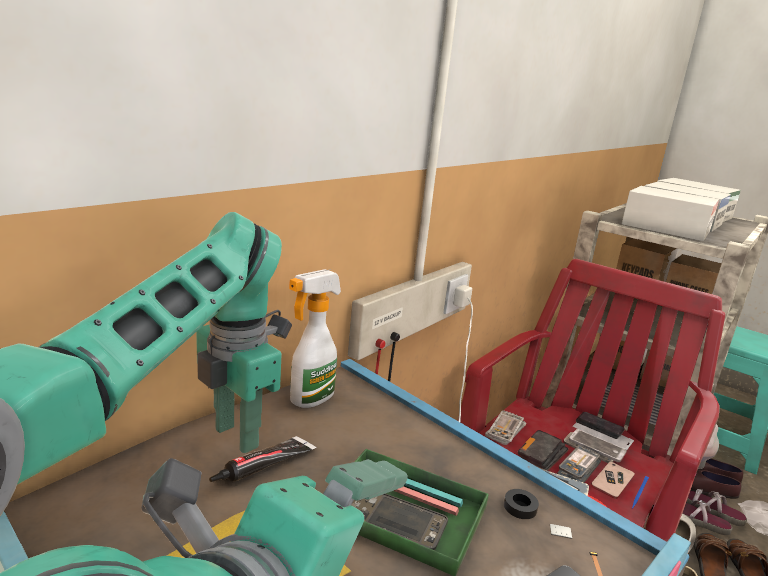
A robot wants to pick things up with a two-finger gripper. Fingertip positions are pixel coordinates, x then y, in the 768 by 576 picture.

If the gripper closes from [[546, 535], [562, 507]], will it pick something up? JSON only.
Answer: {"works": false, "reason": "misses"}

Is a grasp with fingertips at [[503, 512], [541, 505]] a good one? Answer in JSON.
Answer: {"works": true}

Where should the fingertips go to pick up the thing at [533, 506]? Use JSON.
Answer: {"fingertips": [[496, 498], [545, 514]]}

